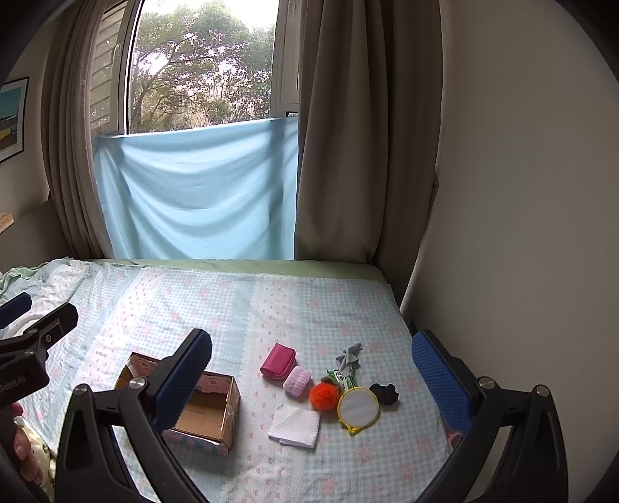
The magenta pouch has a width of 7.7 centimeters.
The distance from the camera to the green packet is 57.7 centimeters.
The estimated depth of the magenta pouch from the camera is 61.5 centimeters.
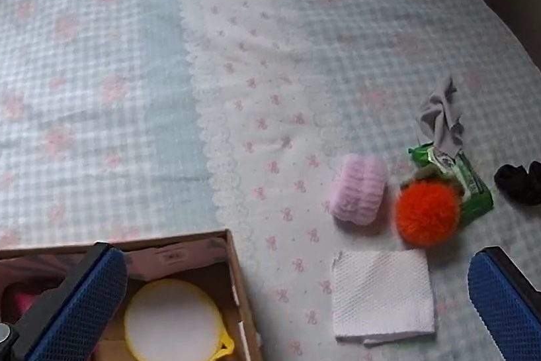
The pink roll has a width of 5.5 centimeters.
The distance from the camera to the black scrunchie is 46.8 centimeters.
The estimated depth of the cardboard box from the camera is 31.6 centimeters.
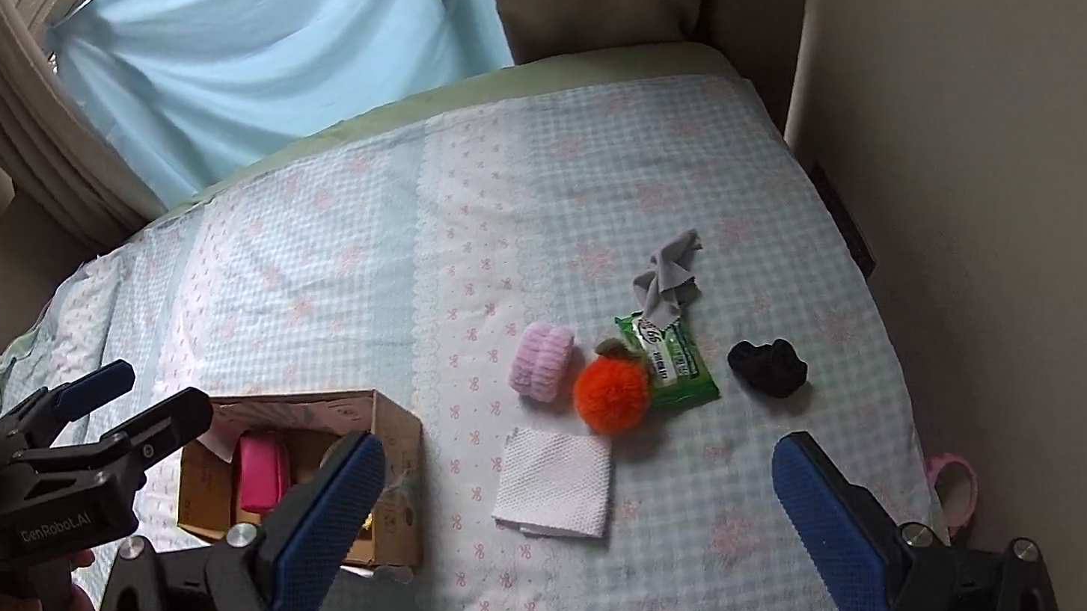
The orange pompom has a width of 7.2 centimeters.
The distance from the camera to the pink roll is 45.6 centimeters.
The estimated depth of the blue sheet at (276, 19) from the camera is 73.9 centimeters.
